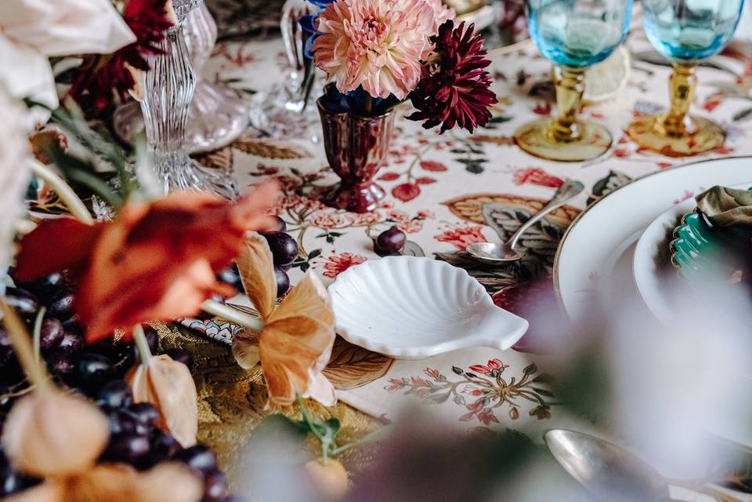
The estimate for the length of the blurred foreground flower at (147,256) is 0.120 m.
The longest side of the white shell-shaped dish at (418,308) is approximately 0.124 m.
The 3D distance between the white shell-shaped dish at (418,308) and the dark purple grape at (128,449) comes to 0.234 m.
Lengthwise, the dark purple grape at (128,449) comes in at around 0.022 m.
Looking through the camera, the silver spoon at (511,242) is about 0.804 m away.
